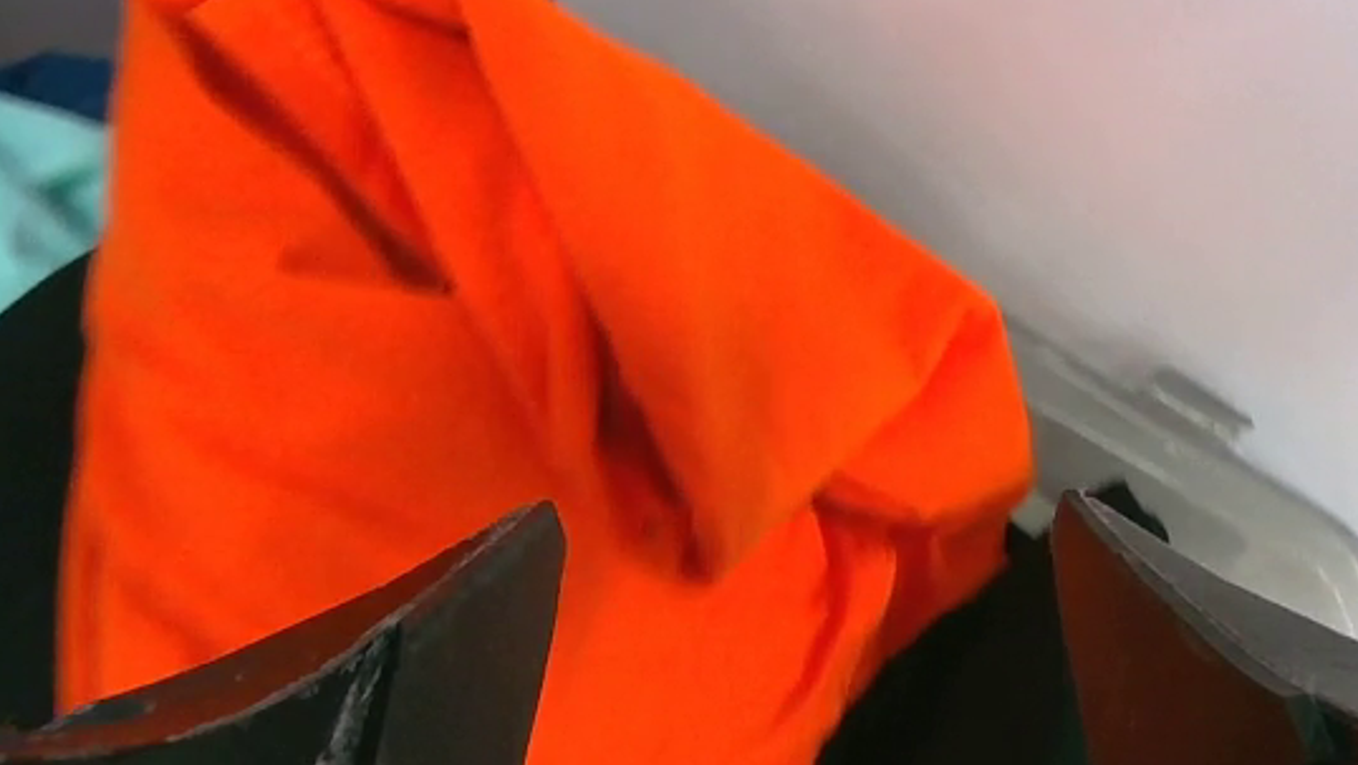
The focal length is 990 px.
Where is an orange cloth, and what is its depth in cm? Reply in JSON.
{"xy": [442, 263], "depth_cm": 17.1}
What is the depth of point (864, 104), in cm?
25.2
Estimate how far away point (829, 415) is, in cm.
20.9
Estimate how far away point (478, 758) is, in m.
0.111
